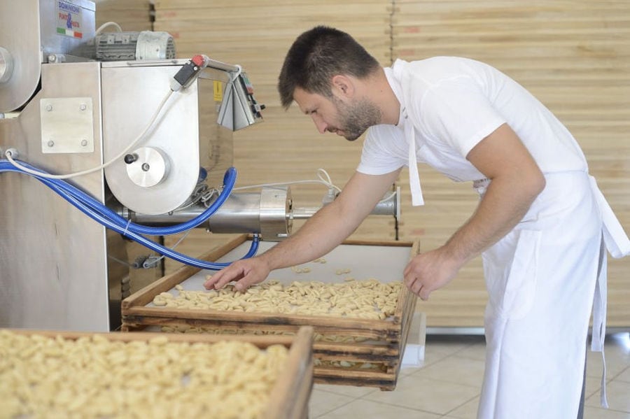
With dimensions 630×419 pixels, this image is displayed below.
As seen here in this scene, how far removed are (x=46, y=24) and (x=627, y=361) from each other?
10.9 feet

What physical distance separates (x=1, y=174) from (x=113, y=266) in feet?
1.27

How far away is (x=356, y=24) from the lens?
3.78 metres

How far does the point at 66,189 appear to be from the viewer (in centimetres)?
187

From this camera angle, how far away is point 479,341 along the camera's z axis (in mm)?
4184

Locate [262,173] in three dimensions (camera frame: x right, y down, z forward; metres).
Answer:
(-0.28, -0.20, 3.91)

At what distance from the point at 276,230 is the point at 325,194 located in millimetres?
1779

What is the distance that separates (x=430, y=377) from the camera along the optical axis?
12.1 ft

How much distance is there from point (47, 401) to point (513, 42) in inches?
129

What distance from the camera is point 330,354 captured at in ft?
5.01

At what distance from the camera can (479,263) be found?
3.83 m

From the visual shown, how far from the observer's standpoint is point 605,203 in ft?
6.63

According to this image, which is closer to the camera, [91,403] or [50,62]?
[91,403]

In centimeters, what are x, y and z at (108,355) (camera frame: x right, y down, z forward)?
(-33, 23, 116)

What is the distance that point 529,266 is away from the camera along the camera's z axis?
1.83m

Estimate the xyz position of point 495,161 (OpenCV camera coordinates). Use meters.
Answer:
(0.41, -0.11, 1.63)

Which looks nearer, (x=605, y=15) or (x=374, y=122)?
(x=374, y=122)

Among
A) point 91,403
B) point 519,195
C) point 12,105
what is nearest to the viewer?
point 91,403

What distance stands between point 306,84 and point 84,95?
1.89ft

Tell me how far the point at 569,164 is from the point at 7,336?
4.55 ft

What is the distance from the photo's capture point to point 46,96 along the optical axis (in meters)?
1.90

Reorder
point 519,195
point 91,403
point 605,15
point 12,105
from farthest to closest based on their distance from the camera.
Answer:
point 605,15
point 12,105
point 519,195
point 91,403

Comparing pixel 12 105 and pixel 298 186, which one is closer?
pixel 12 105
